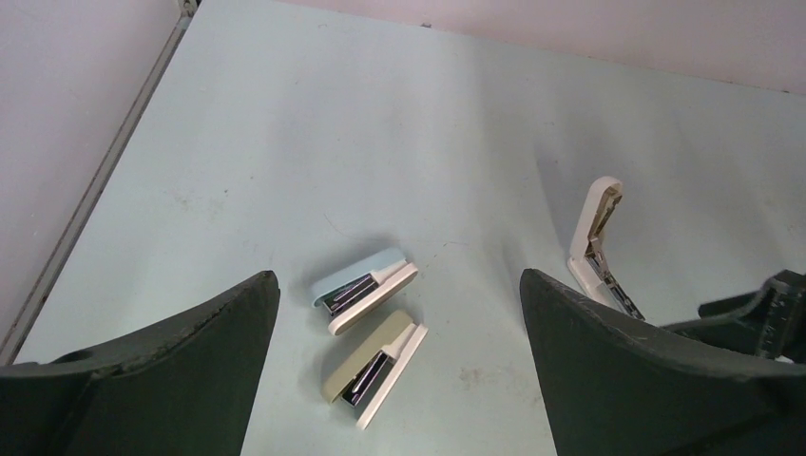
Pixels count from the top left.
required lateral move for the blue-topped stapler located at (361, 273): left
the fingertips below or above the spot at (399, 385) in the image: above
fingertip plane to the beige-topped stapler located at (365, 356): 5.9 cm
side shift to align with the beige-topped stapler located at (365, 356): left by 3.3 cm
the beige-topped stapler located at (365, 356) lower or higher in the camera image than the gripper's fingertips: lower
